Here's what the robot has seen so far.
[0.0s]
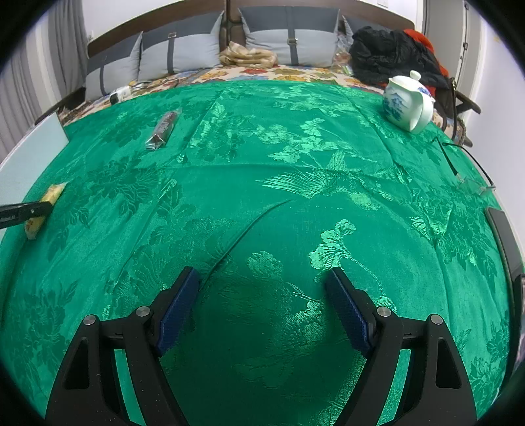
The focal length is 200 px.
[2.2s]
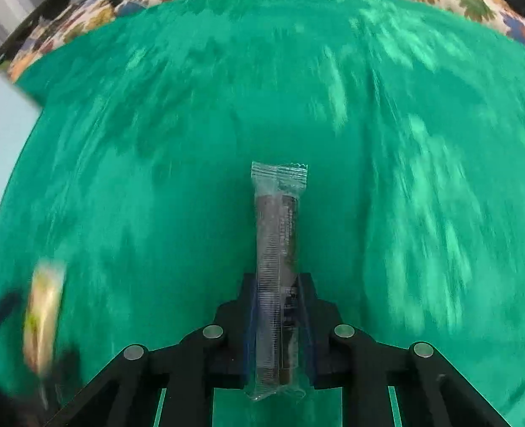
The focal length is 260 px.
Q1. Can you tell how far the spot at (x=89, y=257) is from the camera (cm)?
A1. 15.7 cm or so.

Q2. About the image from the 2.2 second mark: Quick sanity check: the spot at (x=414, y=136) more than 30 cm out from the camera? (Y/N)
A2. N

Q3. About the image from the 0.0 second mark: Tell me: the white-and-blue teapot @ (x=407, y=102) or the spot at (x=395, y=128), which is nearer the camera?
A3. That would be the white-and-blue teapot @ (x=407, y=102).

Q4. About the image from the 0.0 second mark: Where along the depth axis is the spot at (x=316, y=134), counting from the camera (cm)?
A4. Estimated at 22.5 cm.

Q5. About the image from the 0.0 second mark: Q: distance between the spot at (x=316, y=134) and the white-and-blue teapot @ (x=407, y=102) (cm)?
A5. Around 17.5 cm.

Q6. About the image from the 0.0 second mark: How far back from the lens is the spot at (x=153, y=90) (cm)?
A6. Somewhere near 71.2 cm.

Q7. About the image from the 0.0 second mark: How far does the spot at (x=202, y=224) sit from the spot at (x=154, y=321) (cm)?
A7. approx 9.1 cm

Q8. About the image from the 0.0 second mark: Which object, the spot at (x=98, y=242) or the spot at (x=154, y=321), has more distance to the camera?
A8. I'd go with the spot at (x=98, y=242).

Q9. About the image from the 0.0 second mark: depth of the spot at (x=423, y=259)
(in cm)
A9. About 11.9 cm from the camera.

